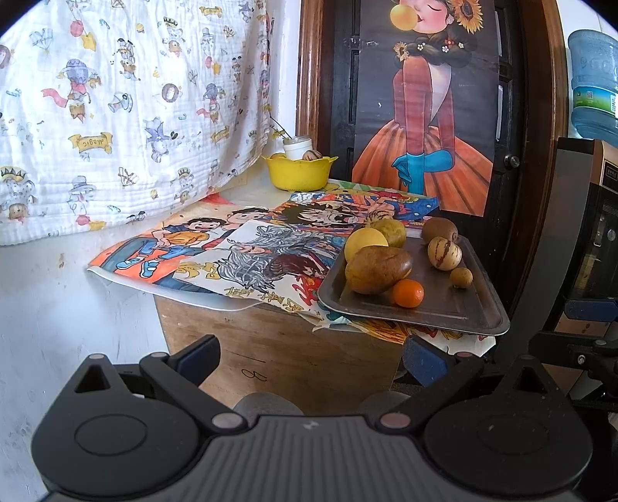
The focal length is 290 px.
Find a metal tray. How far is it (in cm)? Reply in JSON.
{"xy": [475, 311], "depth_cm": 28.0}
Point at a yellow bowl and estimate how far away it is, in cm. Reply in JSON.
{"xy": [288, 175], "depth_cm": 74.9}
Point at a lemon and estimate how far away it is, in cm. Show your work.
Location: (361, 234)
Endpoints: (343, 250), (382, 234)
Apparent span = √((382 - 343)² + (250 - 234)²) = 42 px
Physical span ≈ 5.3 cm
Depth = focal length × physical span / apparent span = 290 × 5.3 / 42 = 36.6 cm
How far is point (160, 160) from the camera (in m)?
0.391
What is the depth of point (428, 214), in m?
0.606
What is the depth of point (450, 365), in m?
0.093
